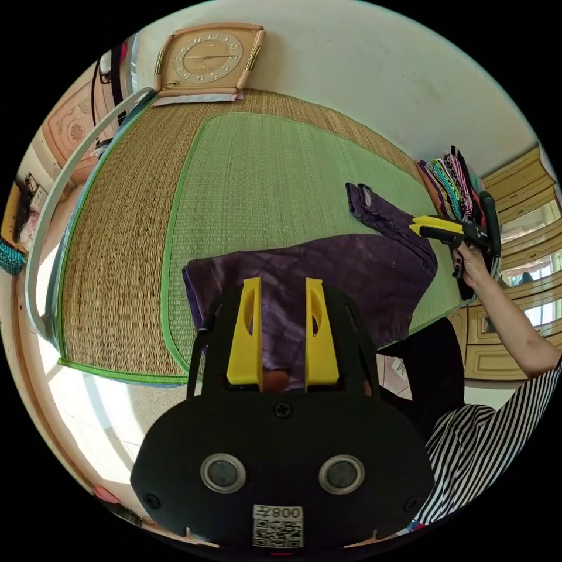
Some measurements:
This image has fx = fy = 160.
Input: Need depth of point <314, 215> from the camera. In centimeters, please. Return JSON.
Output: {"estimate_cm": 34.5}
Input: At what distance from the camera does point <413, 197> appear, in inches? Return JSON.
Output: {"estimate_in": 22.3}
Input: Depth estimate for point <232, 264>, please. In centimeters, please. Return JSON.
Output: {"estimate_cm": 25.3}
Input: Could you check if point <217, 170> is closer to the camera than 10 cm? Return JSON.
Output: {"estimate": false}
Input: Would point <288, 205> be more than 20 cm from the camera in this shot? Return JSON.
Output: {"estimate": true}
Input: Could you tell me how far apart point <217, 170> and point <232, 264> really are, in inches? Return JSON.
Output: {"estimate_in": 9.2}
